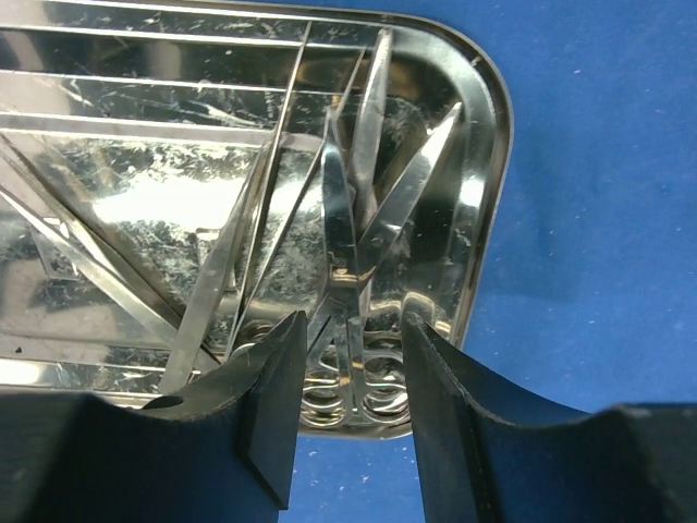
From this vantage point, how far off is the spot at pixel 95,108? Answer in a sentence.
The range from the camera to the spot at pixel 95,108 is 13.0 centimetres.
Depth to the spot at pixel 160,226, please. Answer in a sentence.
Seen from the camera, the spot at pixel 160,226 lies at a depth of 14.9 centimetres.
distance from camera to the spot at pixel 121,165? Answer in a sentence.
From where the picture was taken, the spot at pixel 121,165 is about 13.8 centimetres away.
